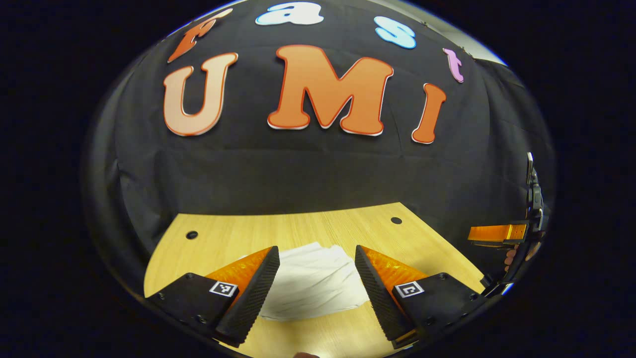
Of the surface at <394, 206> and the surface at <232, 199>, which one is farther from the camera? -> Farther: the surface at <394, 206>
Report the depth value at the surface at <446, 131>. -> Somewhere near 55.4 cm.
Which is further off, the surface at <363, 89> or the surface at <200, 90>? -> the surface at <363, 89>
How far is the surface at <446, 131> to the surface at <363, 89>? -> That's roughly 53.4 cm.
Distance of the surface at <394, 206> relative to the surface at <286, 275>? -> 64.7 cm or so.
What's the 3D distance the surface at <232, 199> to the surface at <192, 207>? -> ~20.2 cm
